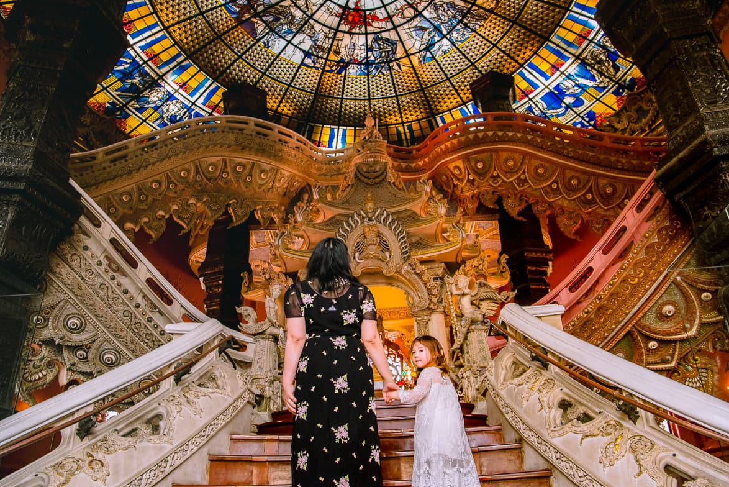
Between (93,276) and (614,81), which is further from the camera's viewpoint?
(614,81)

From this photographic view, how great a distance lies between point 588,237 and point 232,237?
9.40 m

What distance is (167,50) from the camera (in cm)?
1189

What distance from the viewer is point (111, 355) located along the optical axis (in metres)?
4.74

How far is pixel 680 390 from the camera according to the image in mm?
2314

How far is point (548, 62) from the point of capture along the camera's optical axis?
41.6ft

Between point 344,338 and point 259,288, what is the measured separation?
18.8ft

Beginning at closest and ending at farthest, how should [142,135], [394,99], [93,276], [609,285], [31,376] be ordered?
1. [31,376]
2. [93,276]
3. [609,285]
4. [142,135]
5. [394,99]

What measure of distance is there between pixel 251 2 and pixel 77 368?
10.8 metres

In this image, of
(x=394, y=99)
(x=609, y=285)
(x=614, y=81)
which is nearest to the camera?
(x=609, y=285)

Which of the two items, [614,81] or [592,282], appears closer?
[592,282]

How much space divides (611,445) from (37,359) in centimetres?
463

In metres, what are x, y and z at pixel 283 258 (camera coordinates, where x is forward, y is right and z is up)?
(6.62, -1.14, -0.22)

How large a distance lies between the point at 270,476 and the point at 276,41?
12.4 metres

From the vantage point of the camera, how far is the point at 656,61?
5.71m

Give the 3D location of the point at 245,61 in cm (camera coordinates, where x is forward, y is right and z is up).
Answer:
(1309, -331, 507)

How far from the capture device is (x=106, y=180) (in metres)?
8.68

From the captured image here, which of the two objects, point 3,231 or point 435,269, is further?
point 435,269

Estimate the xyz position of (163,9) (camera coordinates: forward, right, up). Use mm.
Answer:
(11409, -4868, 5648)

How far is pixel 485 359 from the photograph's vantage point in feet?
16.2

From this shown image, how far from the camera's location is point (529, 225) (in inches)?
439

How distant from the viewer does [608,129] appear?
38.5ft

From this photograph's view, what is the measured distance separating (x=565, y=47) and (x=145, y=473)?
13.3 meters
